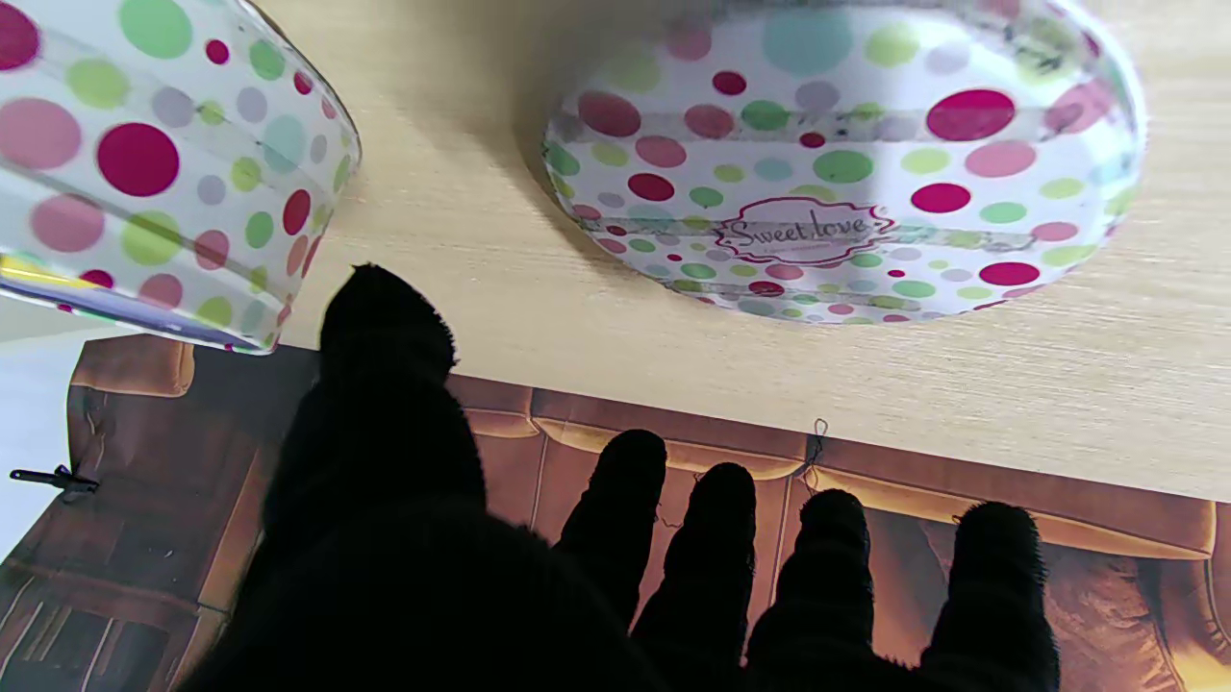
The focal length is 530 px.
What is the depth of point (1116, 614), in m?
0.494
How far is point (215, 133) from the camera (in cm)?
11.5
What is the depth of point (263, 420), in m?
0.832
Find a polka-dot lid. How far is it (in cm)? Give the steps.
Location: (857, 164)
Opposite edges: (546, 164), (1141, 160)
Apparent size = sqrt((1141 - 546)^2 + (164 - 160)^2) = 595 px
Actual size: about 11.7 cm
Distance from the camera = focal length * actual size / apparent size = 530 * 11.7 / 595 = 10.4 cm
